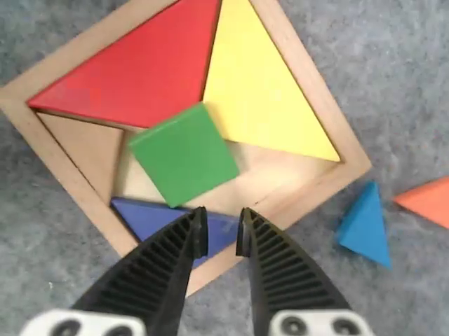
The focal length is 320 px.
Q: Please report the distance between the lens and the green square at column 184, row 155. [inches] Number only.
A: 5.3
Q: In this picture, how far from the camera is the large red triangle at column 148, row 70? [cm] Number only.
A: 13.2
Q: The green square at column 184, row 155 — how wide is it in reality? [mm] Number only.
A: 36
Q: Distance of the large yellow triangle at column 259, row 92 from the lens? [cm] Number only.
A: 14.0
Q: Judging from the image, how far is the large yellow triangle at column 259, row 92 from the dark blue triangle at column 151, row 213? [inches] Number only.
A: 2.9
